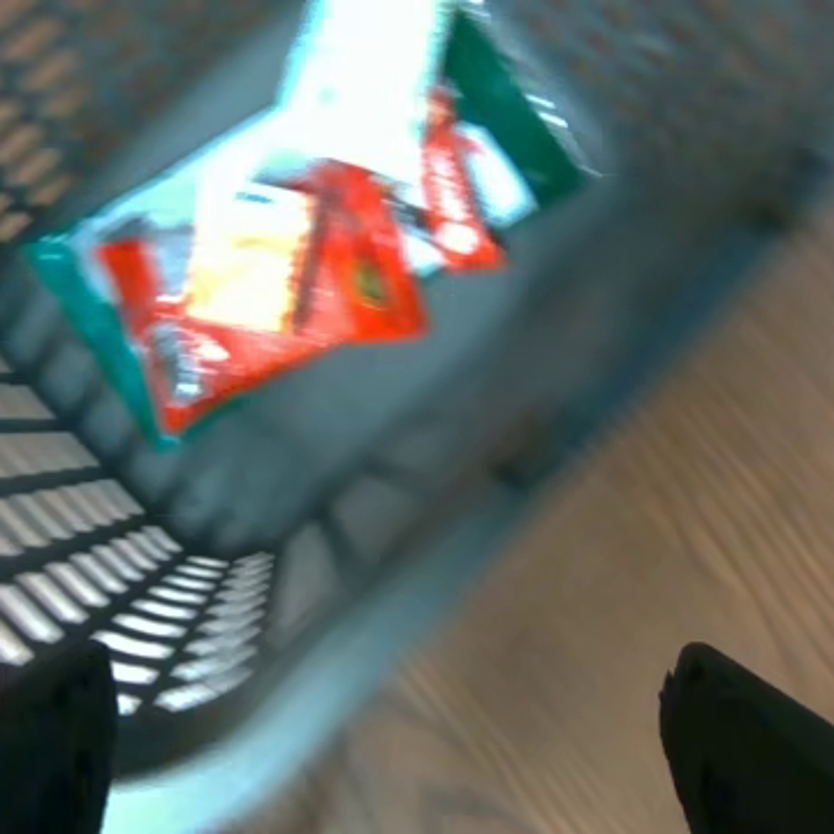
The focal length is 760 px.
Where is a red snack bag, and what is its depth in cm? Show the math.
Location: (469, 246)
Endpoints: (428, 126), (476, 269)
Span in pixels = sqrt((476 - 428)^2 + (269 - 126)^2) = 151 px
Actual span: about 8.7 cm
Distance = focal length * actual span / span in pixels = 760 * 8.7 / 151 = 43.8 cm
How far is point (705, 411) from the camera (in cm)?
48.4
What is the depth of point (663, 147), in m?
0.432
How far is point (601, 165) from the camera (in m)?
0.457
